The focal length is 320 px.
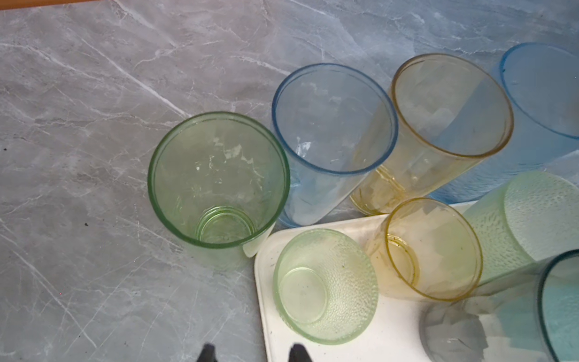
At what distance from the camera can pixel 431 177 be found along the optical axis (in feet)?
0.803

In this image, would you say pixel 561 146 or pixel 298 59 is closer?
pixel 561 146

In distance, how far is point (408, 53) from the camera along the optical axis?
45.0 centimetres

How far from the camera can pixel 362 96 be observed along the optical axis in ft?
0.775

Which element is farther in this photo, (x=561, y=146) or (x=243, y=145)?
(x=561, y=146)

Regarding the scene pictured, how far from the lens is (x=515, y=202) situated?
0.834 feet

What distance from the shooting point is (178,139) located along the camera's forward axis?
0.629ft

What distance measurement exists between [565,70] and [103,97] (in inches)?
17.29

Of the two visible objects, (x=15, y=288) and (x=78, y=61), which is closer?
(x=15, y=288)

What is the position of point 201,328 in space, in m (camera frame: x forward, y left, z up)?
(0.273, 0.079, -0.123)

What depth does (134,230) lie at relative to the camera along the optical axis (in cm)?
29.6

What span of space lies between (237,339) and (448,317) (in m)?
0.171

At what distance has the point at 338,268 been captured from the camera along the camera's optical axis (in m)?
0.273

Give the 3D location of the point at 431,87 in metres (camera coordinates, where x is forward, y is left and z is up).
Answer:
(0.257, -0.107, 0.067)

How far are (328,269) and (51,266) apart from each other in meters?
0.255

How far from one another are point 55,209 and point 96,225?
4.6 centimetres

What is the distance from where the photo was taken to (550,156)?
256 mm
